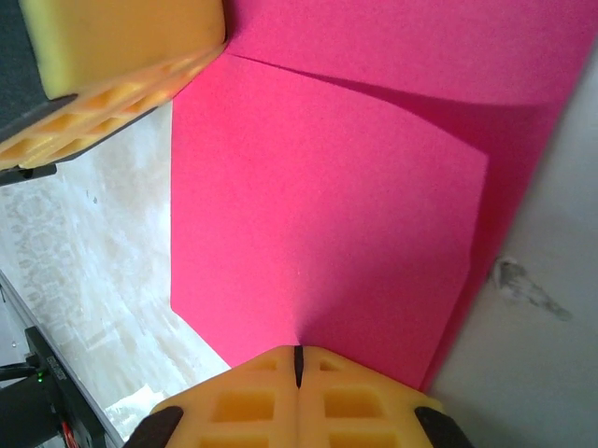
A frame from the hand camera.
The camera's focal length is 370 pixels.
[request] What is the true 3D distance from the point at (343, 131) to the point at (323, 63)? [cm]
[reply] 1.3 cm
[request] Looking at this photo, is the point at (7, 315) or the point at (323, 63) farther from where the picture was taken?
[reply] the point at (7, 315)
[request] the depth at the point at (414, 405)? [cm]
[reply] 6.3 cm
